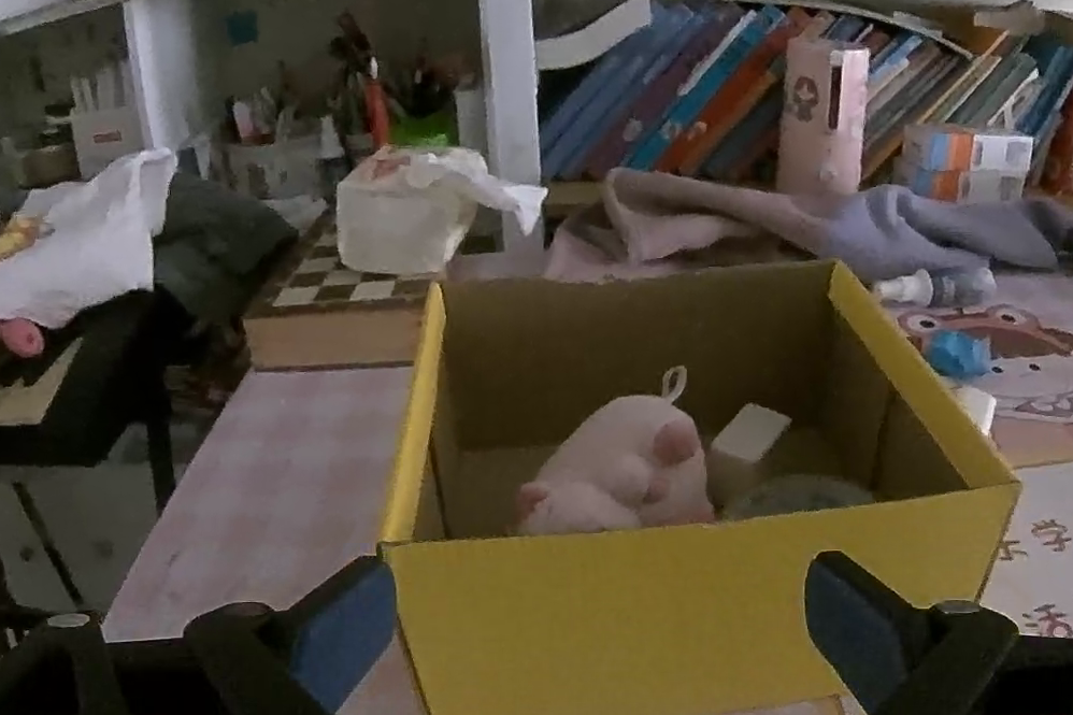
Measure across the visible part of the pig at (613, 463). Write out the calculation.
True span ≈ 8.2 cm
Endpoints: (539, 470), (704, 456)
Span in the image = √((704 − 539)² + (470 − 456)²) = 166 px
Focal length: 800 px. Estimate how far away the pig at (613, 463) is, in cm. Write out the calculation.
Distance from the camera = focal length × true span / span in the image = 800 × 8.2 / 166 = 39.5 cm
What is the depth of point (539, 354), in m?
0.461
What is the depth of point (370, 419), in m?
0.530
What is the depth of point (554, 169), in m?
0.820
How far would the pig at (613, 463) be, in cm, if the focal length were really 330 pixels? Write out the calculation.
Distance from the camera = focal length × true span / span in the image = 330 × 8.2 / 166 = 16.3 cm
